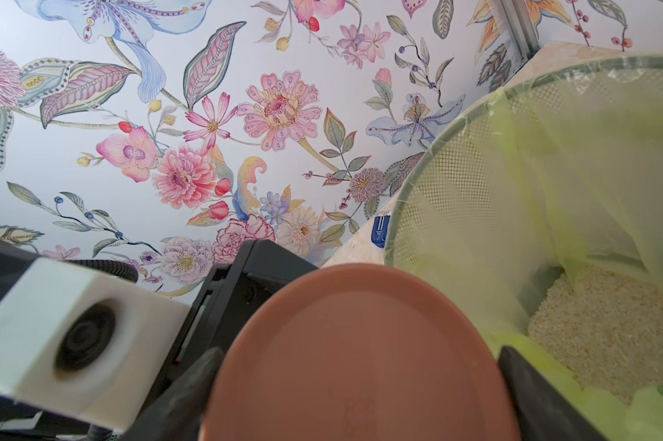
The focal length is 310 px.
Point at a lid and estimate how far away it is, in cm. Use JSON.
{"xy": [361, 387], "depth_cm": 8.2}
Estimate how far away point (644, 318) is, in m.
0.303
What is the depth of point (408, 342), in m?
0.088
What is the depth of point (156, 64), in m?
0.483
